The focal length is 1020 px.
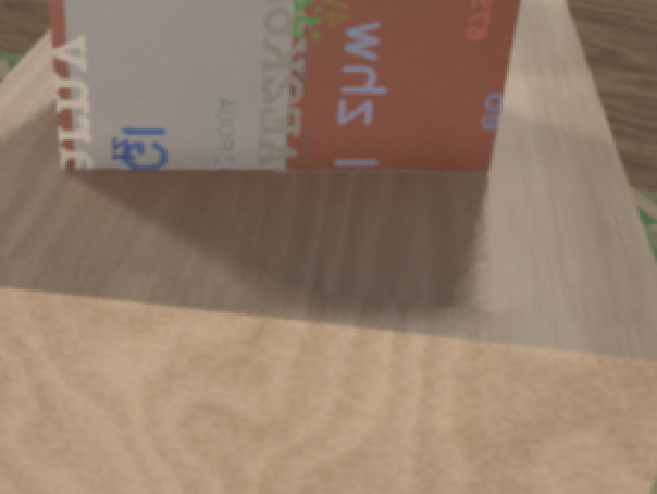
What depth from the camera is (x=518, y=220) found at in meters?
0.282

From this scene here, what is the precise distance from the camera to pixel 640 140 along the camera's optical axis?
104.83 inches

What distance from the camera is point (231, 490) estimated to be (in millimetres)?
261

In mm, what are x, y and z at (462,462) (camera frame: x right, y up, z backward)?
(33, -53, -250)

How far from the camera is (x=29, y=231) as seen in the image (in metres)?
0.257

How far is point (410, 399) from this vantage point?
0.241m

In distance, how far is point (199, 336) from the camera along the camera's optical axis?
0.776ft

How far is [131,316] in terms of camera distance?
0.235 m

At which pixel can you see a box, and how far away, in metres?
(279,11), 0.271 metres

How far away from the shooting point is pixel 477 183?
29.9cm
